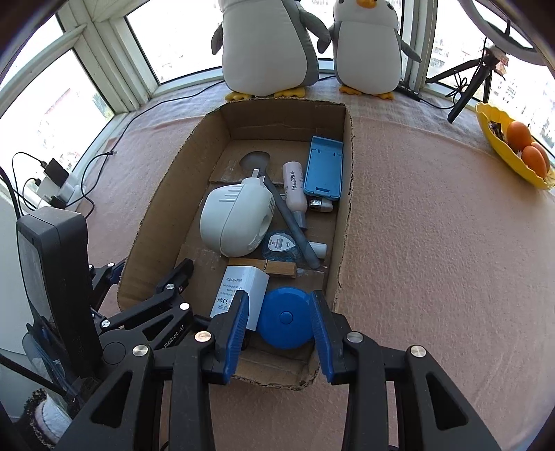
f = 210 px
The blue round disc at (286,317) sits 15.8 cm from the camera.
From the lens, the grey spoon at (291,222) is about 18.8 cm away.
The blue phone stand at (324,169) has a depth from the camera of 20.5 cm.
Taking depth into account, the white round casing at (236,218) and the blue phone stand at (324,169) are 10.5 cm apart.
